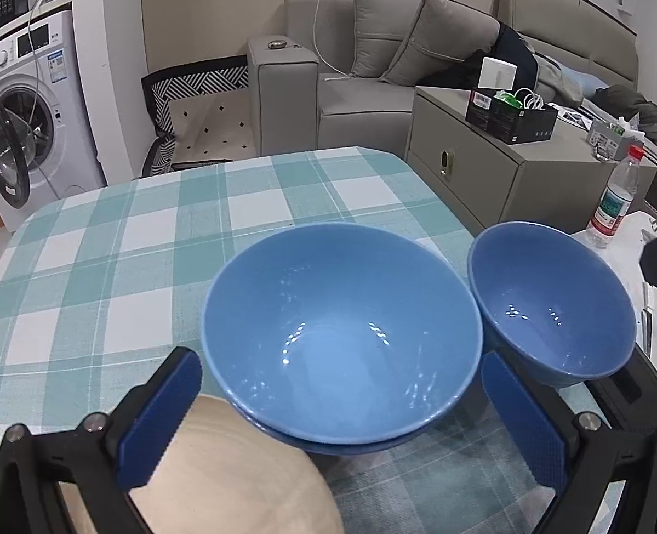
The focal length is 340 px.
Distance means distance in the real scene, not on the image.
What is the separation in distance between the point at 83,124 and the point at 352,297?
4.181 feet

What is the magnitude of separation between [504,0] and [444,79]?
988mm

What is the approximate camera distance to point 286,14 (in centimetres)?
119.4

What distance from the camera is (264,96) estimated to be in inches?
34.41

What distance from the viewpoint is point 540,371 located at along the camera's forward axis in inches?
7.12

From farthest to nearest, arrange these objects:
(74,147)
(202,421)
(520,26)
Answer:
(520,26)
(74,147)
(202,421)

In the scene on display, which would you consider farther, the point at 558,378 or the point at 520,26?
the point at 520,26

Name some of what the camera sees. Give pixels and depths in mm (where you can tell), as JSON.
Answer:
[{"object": "washing machine", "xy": [22, 107]}, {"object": "grey cabinet", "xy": [487, 172], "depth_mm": 596}, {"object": "pale wooden plate", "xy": [246, 501], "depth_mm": 181}, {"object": "sofa", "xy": [367, 68], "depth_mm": 1290}, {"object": "plastic water bottle", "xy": [613, 194]}]

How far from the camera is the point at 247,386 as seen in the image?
7.67 inches

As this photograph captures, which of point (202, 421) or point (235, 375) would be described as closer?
point (235, 375)

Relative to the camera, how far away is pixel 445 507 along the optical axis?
18.7 cm

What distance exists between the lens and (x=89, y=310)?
299 mm

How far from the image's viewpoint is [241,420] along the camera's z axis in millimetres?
206

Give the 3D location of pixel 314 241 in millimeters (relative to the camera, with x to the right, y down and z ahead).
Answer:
(-11, -20, 258)

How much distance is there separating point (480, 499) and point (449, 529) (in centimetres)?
3.3

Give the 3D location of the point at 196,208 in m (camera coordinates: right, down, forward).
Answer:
(-0.182, -0.079, 0.432)

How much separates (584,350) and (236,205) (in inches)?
17.34

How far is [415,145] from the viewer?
2.828 feet
